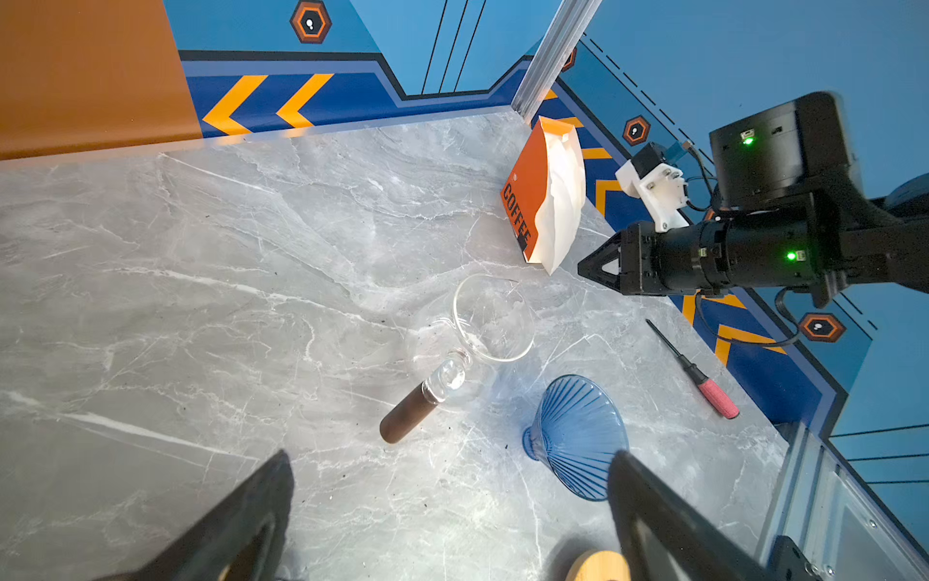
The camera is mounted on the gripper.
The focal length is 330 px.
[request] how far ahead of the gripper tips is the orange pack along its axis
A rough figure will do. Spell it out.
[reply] forty centimetres
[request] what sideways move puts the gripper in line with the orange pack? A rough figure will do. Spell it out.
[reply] right by eleven centimetres
